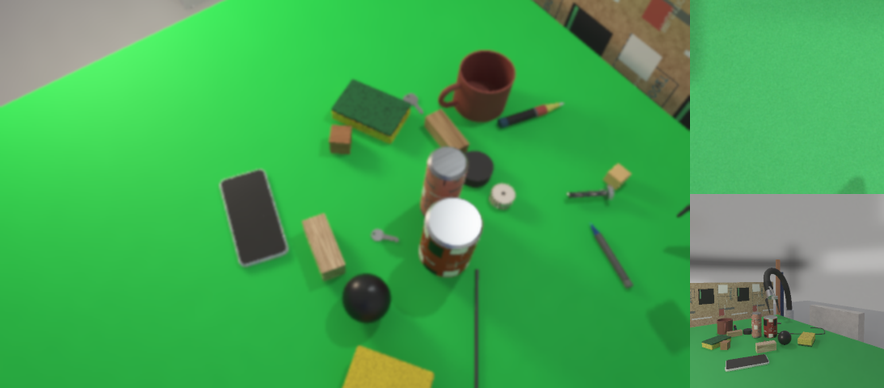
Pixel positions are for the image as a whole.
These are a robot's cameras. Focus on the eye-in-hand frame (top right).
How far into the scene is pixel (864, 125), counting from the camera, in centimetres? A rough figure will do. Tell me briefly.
The distance between the lens and pixel (864, 125) is 16 centimetres.
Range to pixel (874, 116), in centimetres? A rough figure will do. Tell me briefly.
The camera is separated from pixel (874, 116) by 16 centimetres.
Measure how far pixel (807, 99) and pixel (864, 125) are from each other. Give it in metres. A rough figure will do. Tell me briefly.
The straight-line distance between pixel (807, 99) and pixel (864, 125) is 0.02 metres.
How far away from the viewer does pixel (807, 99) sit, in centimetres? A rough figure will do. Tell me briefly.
From the viewpoint of this photo, pixel (807, 99) is 17 centimetres away.
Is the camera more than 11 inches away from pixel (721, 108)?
No.
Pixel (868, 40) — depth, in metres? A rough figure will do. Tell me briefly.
Along the camera's viewing axis, pixel (868, 40) is 0.16 metres out.
